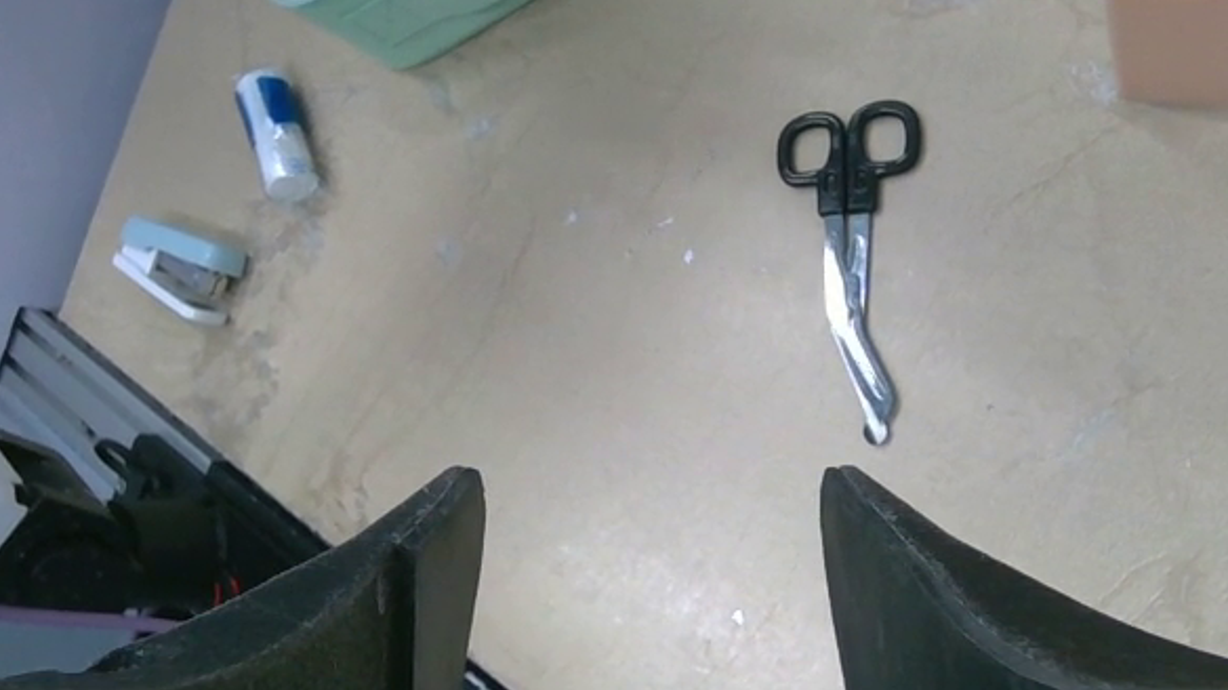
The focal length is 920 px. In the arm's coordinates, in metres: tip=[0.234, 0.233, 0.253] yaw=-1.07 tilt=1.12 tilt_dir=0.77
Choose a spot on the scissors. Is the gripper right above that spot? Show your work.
Scissors: pixel (844, 184)
Spot straight below the gripper: (960, 510)
Gap right in the image ≈ -0.039 m
Gap up in the image ≈ 0.140 m
Image right, in the arm's axes = (cos(yaw), sin(yaw)) = (cos(-1.07), sin(-1.07)) = (0.480, -0.877)
Image up, in the arm's axes = (-sin(yaw), cos(yaw)) = (0.877, 0.480)
Move = gap right · image right + gap up · image up = -0.039 · (0.480, -0.877) + 0.140 · (0.877, 0.480) = (0.104, 0.101) m
New position = tip + move = (0.234, 0.233) + (0.104, 0.101) = (0.338, 0.334) m
Length of the move = √(0.104² + 0.101²) = 0.145 m
Lined up (within 0.02 m)? 0.145 ≥ 0.02, so no
